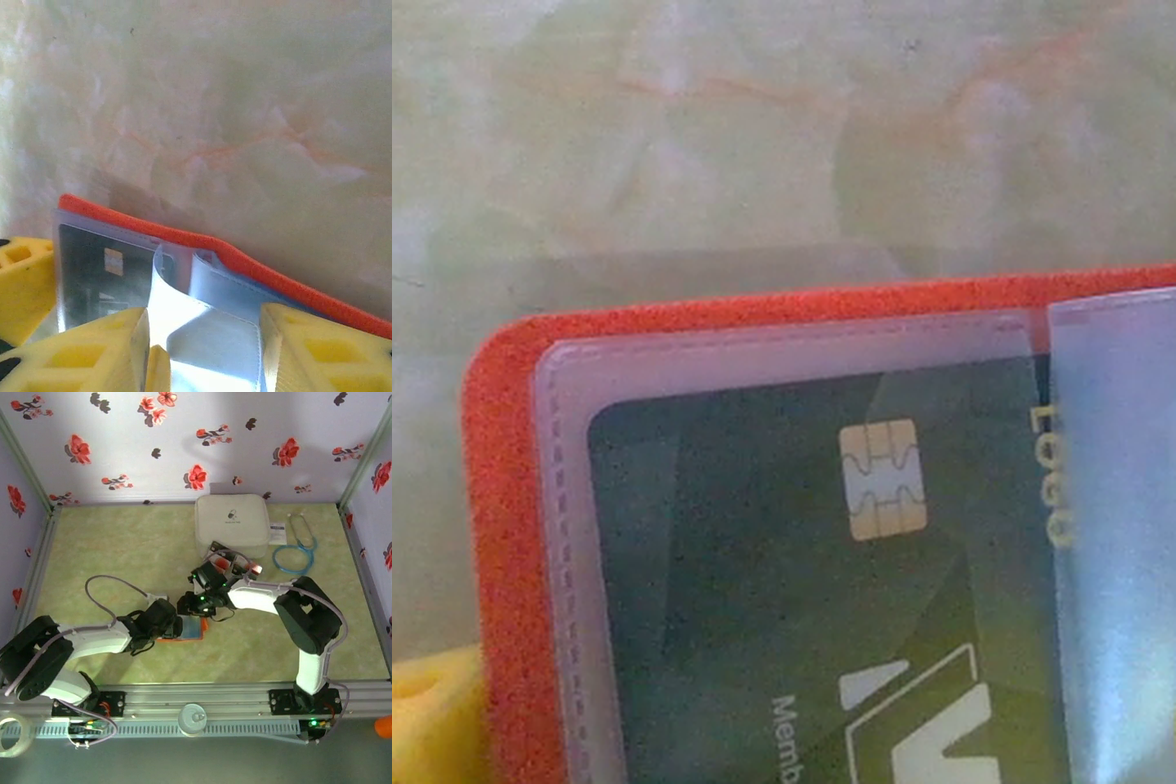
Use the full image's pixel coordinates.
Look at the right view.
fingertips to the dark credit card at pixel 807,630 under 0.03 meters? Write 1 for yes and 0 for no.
1

